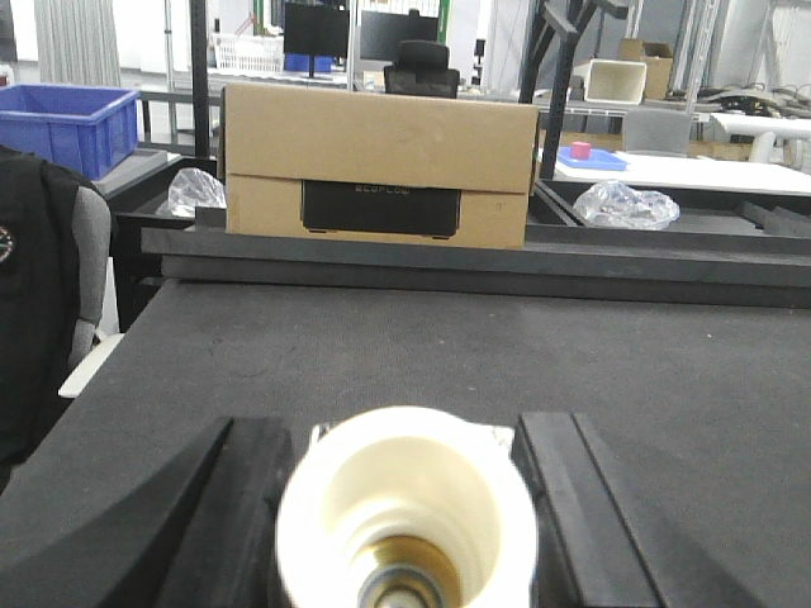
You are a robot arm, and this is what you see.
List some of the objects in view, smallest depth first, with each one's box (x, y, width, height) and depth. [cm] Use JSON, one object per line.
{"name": "brown cardboard box", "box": [226, 84, 313, 164], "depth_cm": 90.1}
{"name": "clear plastic bag", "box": [167, 168, 60, 50], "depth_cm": 134.3}
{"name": "blue plastic crate", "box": [0, 85, 139, 95], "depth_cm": 134.6}
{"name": "clear plastic bag", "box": [574, 181, 106, 50], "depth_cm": 161.1}
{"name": "red cup", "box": [570, 142, 22, 18], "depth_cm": 215.3}
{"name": "blue tray", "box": [558, 147, 69, 24], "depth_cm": 217.0}

